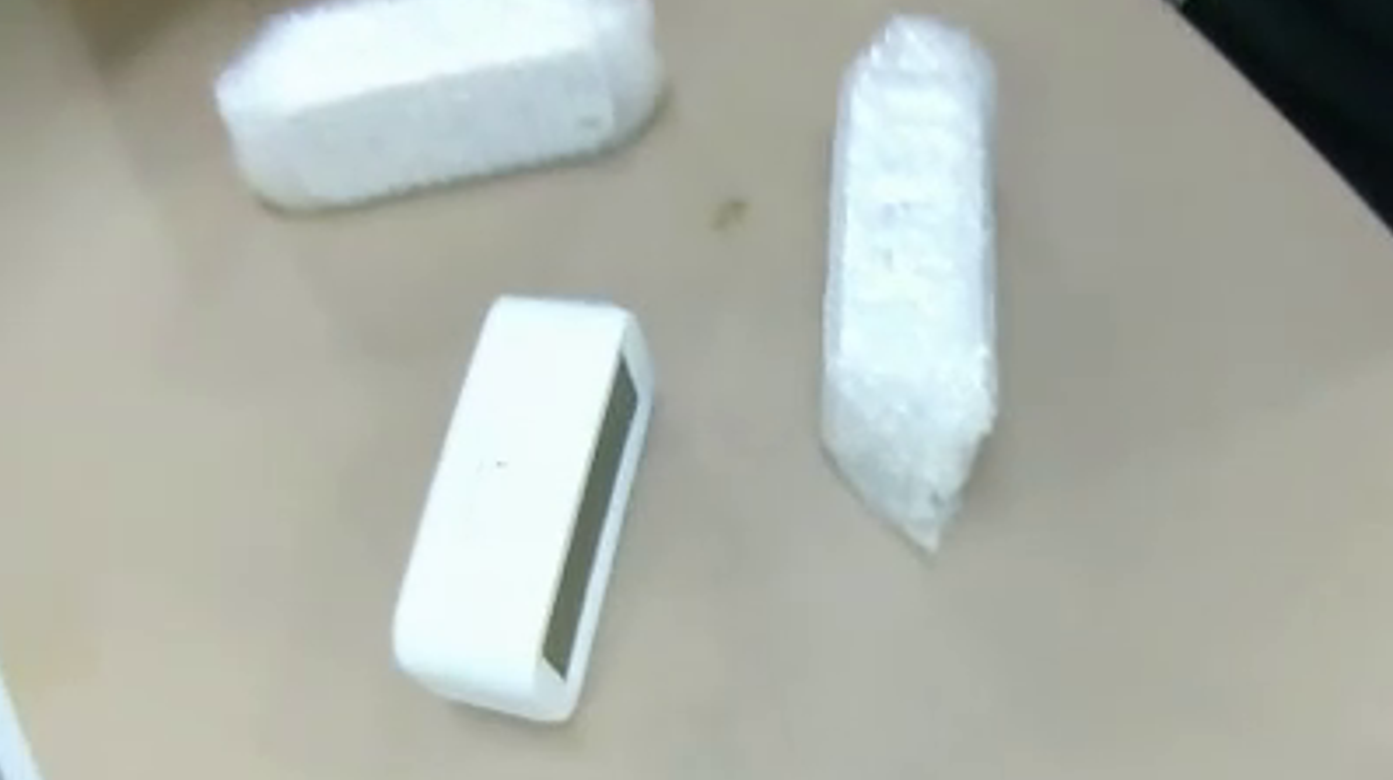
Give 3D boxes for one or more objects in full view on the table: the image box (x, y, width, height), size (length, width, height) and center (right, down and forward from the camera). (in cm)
- white rectangular device: [392, 297, 262, 424]; [13.4, 5.6, 7.3]; [-5.4, 4.6, 43.3] cm
- bubble wrapped package: [822, 17, 176, 532]; [17.6, 5.7, 8.3]; [7.5, -4.0, 45.9] cm

